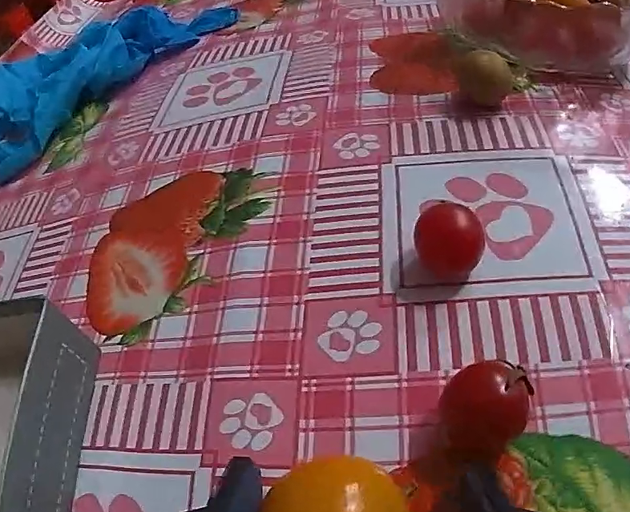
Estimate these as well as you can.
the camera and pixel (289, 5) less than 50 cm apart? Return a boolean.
true
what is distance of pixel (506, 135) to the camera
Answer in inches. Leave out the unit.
7.7
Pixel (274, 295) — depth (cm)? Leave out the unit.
16.9
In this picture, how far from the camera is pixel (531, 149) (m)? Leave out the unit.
0.188
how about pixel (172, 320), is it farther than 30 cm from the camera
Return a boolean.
false
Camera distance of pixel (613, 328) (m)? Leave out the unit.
0.131
